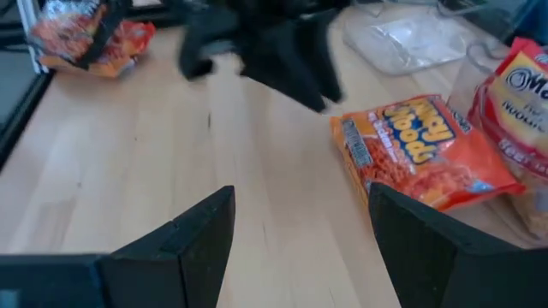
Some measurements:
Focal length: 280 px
> Is the dark Maruchan noodle packet located at column 71, row 32 sitting left or right of the fingertips?
Left
> What forward distance along the tool axis separates the fingertips from the dark Maruchan noodle packet located at column 71, row 32? In cm, please.
30.4 cm
> How would the gripper need to translate, in its own coordinates, for its tips to touch the red Maruchan packet located at column 126, row 46? In cm, please.
23.2 cm to the left; 6.3 cm up; 34.5 cm forward
> Am I supposed to move up or down in my camera frame to point at the dark Maruchan noodle packet located at column 71, row 32?
Up
